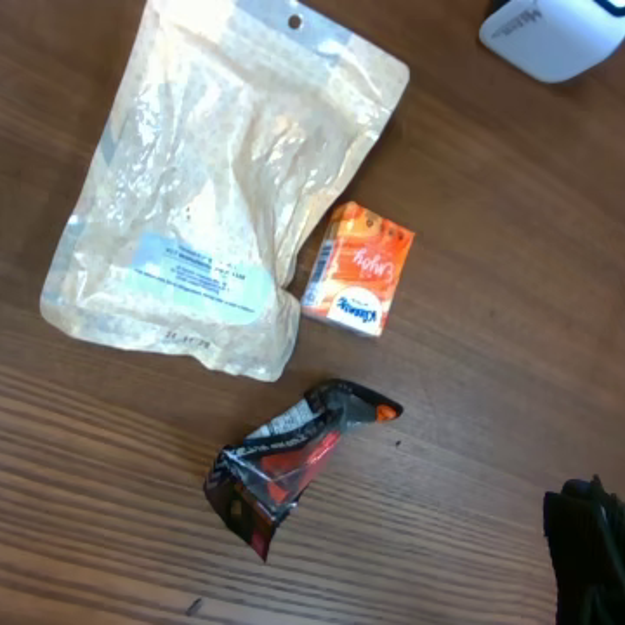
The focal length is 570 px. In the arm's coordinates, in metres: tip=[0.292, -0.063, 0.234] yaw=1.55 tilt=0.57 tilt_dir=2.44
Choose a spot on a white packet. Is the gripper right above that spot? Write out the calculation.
White packet: pixel (257, 98)
Where the gripper would land: (109, 359)
Error right in the image ~ 0.078 m
Error up in the image ~ 0.152 m
Image right, in the arm's axes = (cos(yaw), sin(yaw)) = (cos(1.55), sin(1.55)) = (0.021, 1.000)
Image up, in the arm's axes = (-sin(yaw), cos(yaw)) = (-1.000, 0.021)
Move = error right * image right + error up * image up = 0.078 * (0.021, 1.000) + 0.152 * (-1.000, 0.021) = (-0.150, 0.081) m
Goal = tip + move = (0.292, -0.063) + (-0.150, 0.081) = (0.142, 0.018) m
Length of the move = sqrt((-0.150)**2 + 0.081**2) = 0.170 m
Lined up (within 0.02 m)? 0.170 >= 0.02, so no
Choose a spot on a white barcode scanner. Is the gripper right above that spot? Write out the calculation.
White barcode scanner: pixel (554, 35)
Where the gripper would land: (109, 359)
Error right in the image ~ 0.291 m
Error up in the image ~ 0.222 m
Image right, in the arm's axes = (cos(yaw), sin(yaw)) = (cos(1.55), sin(1.55)) = (0.021, 1.000)
Image up, in the arm's axes = (-sin(yaw), cos(yaw)) = (-1.000, 0.021)
Move = error right * image right + error up * image up = 0.291 * (0.021, 1.000) + 0.222 * (-1.000, 0.021) = (-0.216, 0.296) m
Goal = tip + move = (0.292, -0.063) + (-0.216, 0.296) = (0.076, 0.233) m
Length of the move = sqrt((-0.216)**2 + 0.296**2) = 0.366 m
Lined up (within 0.02 m)? 0.366 >= 0.02, so no
